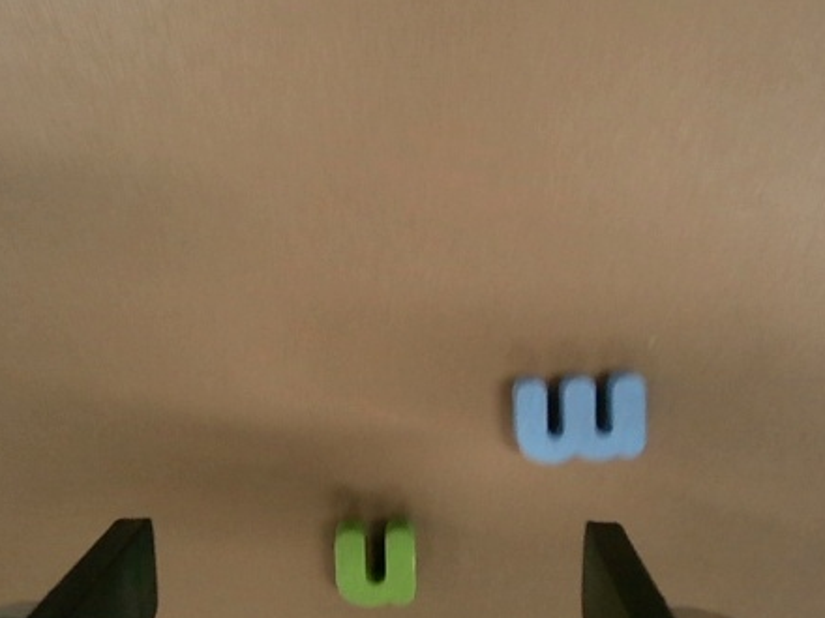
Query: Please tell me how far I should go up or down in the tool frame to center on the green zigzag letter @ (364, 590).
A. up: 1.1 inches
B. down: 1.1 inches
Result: B. down: 1.1 inches
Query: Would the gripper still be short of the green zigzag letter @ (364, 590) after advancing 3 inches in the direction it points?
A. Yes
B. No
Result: B. No
